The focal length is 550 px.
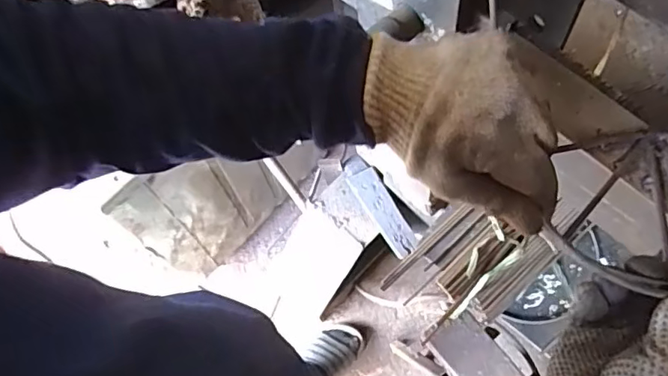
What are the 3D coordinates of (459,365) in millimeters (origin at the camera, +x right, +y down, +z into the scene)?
(227, 321, 972)

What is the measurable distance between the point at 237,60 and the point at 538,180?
0.609 ft

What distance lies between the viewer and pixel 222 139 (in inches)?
13.33

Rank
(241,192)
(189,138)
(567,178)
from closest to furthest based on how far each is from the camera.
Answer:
(189,138)
(567,178)
(241,192)

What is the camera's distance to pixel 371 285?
129.9 cm

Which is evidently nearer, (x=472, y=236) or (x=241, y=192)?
(x=472, y=236)

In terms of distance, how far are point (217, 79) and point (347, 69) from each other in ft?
0.244

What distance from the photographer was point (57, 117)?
0.998 feet

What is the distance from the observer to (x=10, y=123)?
0.296 m

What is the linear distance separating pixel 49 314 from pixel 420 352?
929mm

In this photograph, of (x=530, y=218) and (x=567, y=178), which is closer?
(x=530, y=218)

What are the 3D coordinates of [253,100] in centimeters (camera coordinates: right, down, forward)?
(-4.6, -5.0, 32.8)

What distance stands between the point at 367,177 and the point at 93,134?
33.42 inches

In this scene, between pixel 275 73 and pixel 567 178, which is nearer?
pixel 275 73

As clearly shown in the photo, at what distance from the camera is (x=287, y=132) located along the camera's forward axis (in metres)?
0.342

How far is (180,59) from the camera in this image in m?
0.321

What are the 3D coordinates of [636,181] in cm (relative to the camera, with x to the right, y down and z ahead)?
(21.6, -0.5, 37.8)

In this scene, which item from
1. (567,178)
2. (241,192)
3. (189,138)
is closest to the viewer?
(189,138)

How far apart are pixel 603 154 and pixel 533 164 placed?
121 mm

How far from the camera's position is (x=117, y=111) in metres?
0.314

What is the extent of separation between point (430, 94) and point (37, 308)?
0.225m

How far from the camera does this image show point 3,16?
296mm

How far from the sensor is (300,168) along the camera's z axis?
1.428 metres
